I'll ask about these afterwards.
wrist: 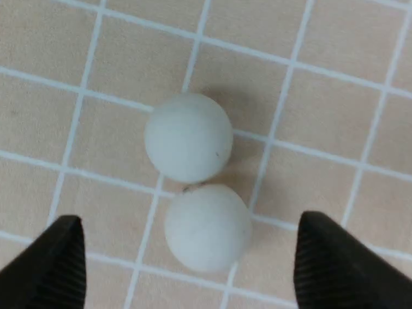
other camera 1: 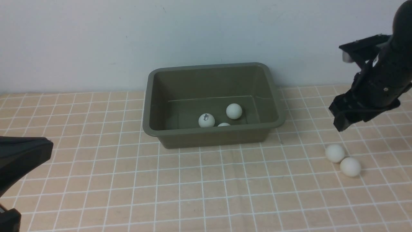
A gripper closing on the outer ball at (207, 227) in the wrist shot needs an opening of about 0.04m.
